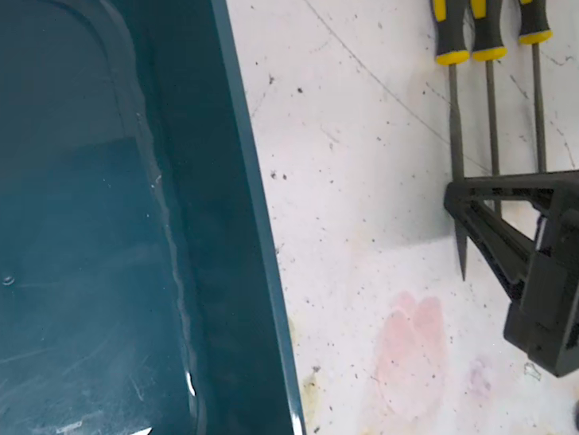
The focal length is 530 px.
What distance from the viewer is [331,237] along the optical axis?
0.931ft

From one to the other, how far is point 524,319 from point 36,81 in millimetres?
222

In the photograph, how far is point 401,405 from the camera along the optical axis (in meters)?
0.313

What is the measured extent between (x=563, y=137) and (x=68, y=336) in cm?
33.4

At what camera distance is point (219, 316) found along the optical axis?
0.218 m

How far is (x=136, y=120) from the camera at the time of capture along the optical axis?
22.1cm

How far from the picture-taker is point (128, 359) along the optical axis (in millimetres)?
224

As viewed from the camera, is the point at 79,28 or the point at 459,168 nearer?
the point at 79,28

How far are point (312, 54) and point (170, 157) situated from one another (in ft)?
0.315

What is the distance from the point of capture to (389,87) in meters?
0.301

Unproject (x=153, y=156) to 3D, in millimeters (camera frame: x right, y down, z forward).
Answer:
(-60, -25, 225)

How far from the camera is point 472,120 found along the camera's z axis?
0.338 meters

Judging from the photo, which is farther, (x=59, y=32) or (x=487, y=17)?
(x=487, y=17)

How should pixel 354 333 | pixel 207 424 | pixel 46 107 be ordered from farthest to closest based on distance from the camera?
pixel 354 333, pixel 207 424, pixel 46 107

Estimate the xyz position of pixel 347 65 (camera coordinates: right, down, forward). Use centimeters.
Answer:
(2.8, -7.5, 28.6)

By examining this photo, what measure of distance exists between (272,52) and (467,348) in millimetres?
201

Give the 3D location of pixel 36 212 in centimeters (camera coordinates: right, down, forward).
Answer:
(-10.2, -0.2, 20.1)

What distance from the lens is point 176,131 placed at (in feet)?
0.699

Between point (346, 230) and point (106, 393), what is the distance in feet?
0.463

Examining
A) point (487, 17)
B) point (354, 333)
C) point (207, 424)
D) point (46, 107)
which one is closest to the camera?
point (46, 107)

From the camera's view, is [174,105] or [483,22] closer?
[174,105]

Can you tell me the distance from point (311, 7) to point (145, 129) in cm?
10.8

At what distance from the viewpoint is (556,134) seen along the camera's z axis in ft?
1.247
